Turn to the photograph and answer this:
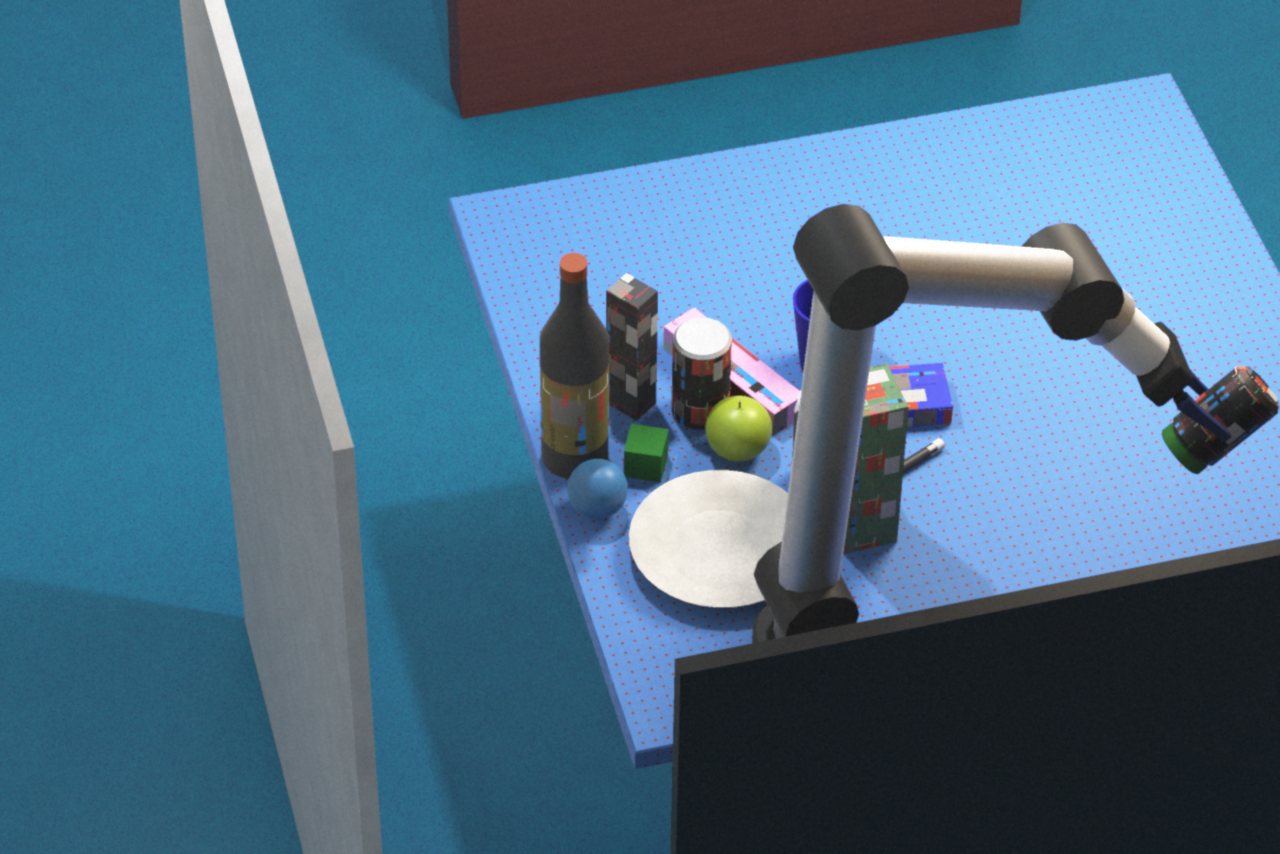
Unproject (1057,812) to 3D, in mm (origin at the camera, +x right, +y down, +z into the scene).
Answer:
(430, 397, 3881)

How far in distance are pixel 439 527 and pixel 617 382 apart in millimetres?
919

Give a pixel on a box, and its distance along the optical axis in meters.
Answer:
(632, 345), 4.196 meters

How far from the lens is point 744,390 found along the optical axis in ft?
13.986

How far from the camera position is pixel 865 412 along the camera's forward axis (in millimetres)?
3992

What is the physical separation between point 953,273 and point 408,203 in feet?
6.486

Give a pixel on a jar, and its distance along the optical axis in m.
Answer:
[1232, 409], 3.980 m

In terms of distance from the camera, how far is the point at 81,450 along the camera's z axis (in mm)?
5217

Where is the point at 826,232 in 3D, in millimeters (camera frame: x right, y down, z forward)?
(179, -187, 3621)

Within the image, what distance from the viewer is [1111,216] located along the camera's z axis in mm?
4519

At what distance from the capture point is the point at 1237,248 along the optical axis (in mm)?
4482

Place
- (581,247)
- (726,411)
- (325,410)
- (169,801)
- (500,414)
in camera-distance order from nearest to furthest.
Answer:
(325,410) → (726,411) → (581,247) → (169,801) → (500,414)

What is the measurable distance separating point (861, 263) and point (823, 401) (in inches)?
7.74

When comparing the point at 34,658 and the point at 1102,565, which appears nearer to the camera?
the point at 1102,565

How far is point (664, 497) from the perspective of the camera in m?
4.174

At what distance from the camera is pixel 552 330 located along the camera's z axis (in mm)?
4080

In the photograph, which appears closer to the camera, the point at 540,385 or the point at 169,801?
the point at 540,385

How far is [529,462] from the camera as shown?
5208 millimetres

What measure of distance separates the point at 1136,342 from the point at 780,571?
0.441 metres
